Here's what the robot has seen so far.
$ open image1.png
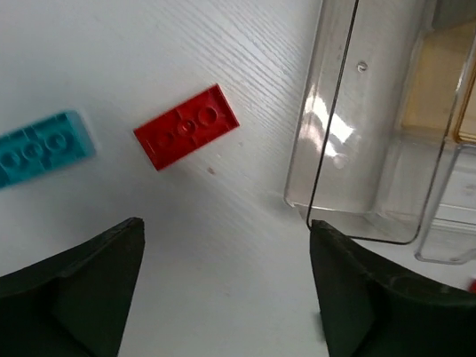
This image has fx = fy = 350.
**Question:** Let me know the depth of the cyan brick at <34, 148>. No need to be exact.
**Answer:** 23 cm.

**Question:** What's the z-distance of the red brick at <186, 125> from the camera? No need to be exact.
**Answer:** 24 cm.

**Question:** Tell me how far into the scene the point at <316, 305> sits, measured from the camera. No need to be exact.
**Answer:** 30 cm.

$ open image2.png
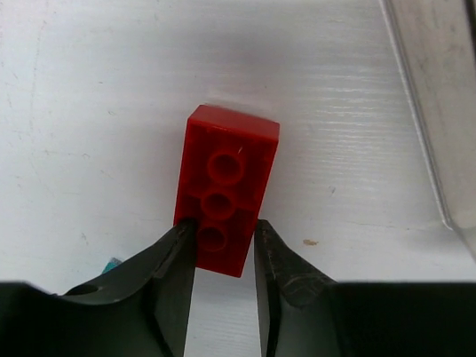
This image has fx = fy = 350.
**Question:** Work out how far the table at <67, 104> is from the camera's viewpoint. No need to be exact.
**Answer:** 15 cm.

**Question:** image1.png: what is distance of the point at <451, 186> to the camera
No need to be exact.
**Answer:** 29 cm.

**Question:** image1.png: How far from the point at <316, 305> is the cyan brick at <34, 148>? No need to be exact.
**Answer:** 25 cm.

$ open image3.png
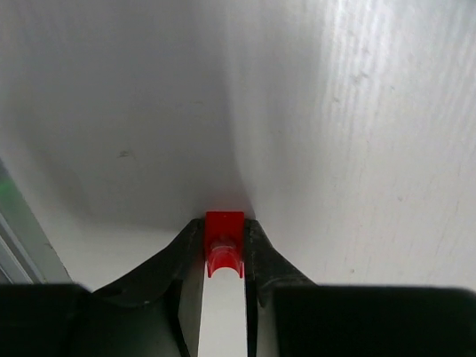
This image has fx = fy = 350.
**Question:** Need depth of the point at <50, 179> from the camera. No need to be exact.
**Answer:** 13 cm.

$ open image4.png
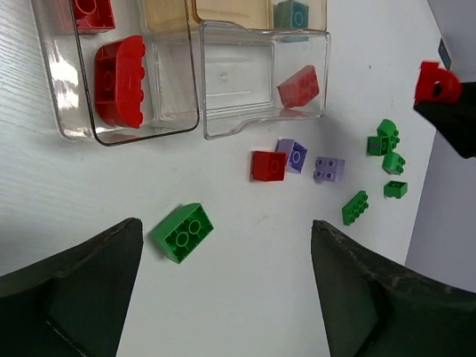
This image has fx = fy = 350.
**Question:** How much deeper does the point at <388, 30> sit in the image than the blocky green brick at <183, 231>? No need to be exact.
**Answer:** 27 cm.

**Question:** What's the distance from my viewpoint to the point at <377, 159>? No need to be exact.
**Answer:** 61 cm.

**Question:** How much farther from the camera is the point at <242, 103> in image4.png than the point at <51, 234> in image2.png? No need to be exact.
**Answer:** 18 cm.

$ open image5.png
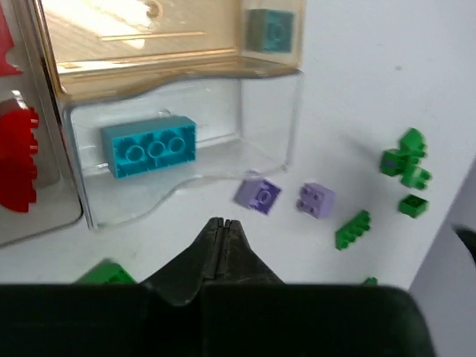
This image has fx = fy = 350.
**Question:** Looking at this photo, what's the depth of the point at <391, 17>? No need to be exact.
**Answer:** 39 cm.

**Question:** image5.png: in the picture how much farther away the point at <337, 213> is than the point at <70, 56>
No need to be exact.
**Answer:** 25 cm.

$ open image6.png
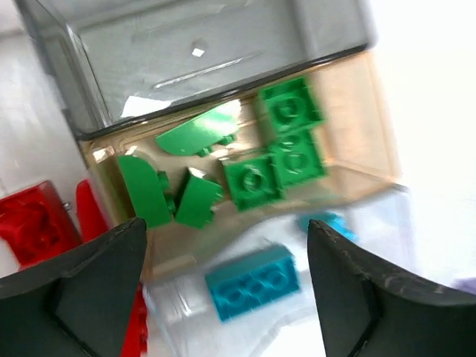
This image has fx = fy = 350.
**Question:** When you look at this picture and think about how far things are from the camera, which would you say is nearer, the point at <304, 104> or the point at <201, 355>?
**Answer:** The point at <304, 104>.

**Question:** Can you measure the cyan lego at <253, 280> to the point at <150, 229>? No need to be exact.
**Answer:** 8 cm.

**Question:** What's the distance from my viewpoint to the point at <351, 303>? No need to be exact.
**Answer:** 9 cm.

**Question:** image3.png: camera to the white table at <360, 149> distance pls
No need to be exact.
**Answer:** 13 cm.

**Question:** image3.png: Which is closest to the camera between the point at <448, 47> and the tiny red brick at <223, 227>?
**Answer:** The point at <448, 47>.

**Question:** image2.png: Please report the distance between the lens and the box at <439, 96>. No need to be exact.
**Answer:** 13 cm.

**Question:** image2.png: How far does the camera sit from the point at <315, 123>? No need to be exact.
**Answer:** 14 cm.

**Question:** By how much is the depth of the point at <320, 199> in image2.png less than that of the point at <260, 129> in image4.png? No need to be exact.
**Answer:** 24 cm.

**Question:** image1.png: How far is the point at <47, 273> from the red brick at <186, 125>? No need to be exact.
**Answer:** 16 cm.

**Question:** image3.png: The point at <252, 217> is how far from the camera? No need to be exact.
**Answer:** 15 cm.

